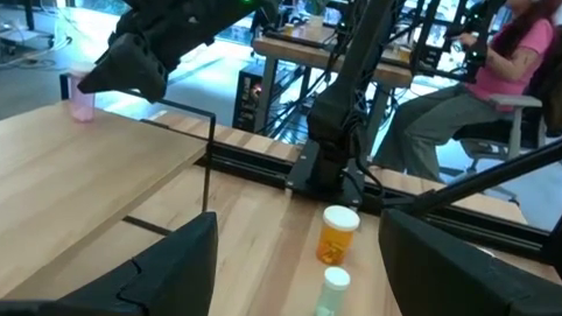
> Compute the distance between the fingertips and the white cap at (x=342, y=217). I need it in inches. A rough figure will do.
Close to 15 inches.
